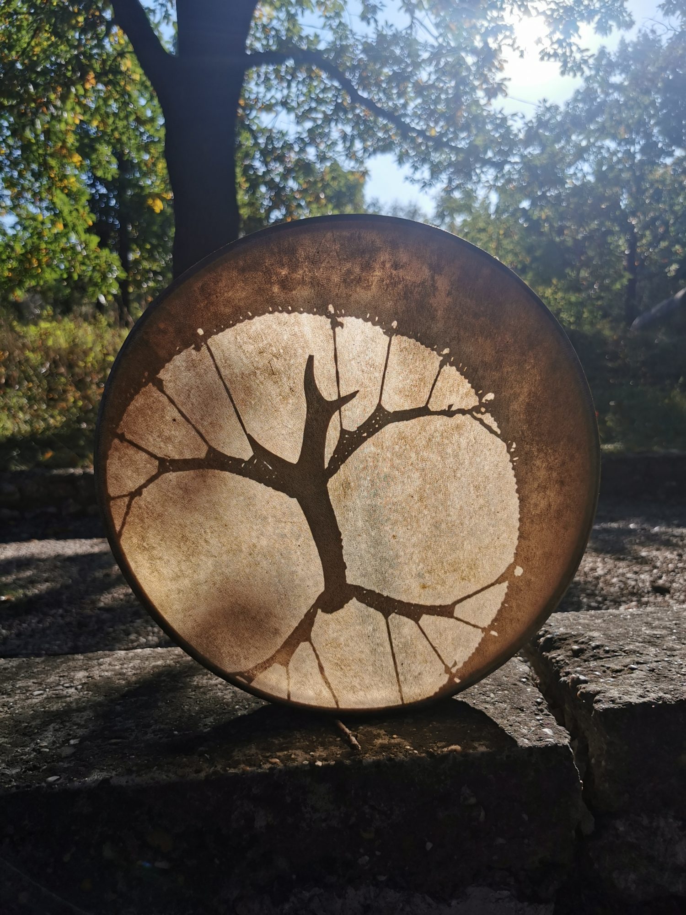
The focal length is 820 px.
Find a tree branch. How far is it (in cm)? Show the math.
Position in the image: (345, 84)
Edge pixels: (255, 51), (449, 146)
Span in the image = √((449 - 255)² + (146 - 51)²) = 216 px
Real span ≈ 126.9 cm
Distance = focal length · real span / span in the image = 820 · 126.9 / 216 = 481.8 cm
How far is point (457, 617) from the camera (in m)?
1.75
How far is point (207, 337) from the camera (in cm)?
170.5
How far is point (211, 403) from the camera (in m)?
1.72
